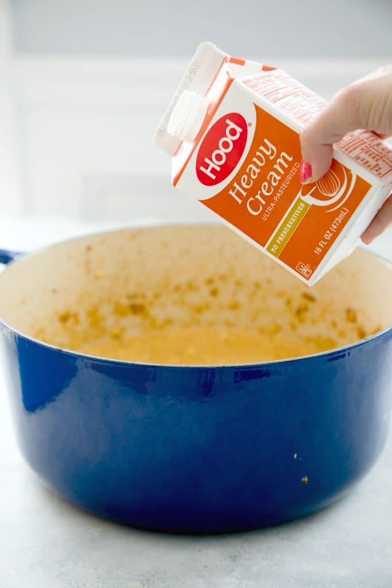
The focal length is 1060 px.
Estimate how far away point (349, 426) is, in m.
0.634
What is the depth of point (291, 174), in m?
0.608
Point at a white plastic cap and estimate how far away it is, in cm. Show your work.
Position in the image: (188, 116)
Opposite edges: (178, 138), (197, 94)
Span in the image = √((197 − 178)² + (138 − 94)²) = 48 px
True span ≈ 2.8 cm
Depth = focal length × true span ÷ span in the image = 1060 × 2.8 ÷ 48 = 61.8 cm
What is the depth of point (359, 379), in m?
0.623
